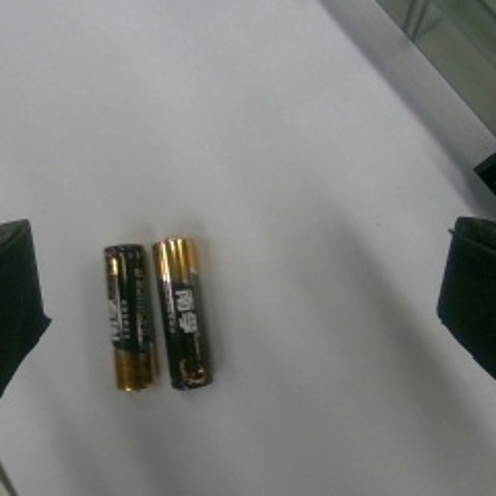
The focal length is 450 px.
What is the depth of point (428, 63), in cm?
14.1
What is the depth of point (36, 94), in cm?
17.7
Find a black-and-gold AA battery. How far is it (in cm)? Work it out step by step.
Position in the image: (174, 253)
Opposite edges: (173, 238), (192, 387)
Size in pixels = √((192 - 173)² + (387 - 238)²) = 150 px
True size ≈ 4.9 cm
Depth = focal length · true size / size in pixels = 450 · 4.9 / 150 = 14.7 cm
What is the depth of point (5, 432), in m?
0.174
